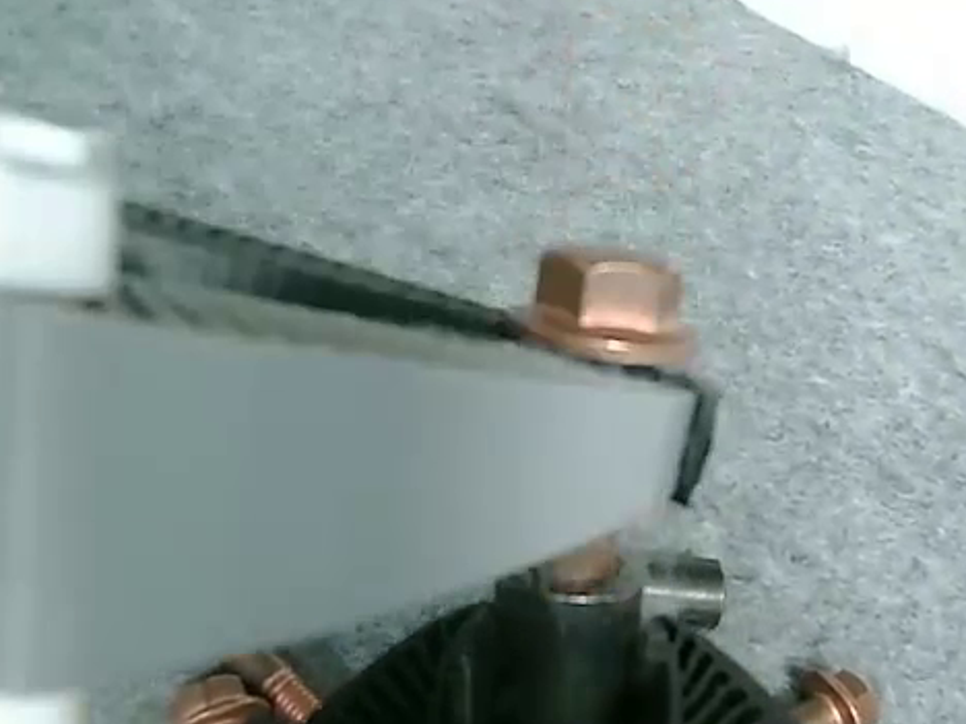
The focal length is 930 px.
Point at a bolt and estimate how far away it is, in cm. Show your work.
Position in the image: (607, 306)
Opposite edges: (536, 298), (679, 315)
Size in the image = sqrt((679 - 536)**2 + (315 - 298)**2) = 144 px
True size ~ 1.5 cm
Depth = focal length * true size / size in the image = 930 * 1.5 / 144 = 9.7 cm
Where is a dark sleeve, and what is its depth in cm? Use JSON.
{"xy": [552, 714], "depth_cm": 11.8}
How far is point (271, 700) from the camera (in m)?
0.19
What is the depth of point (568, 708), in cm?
11.8
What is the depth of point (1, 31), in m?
0.34
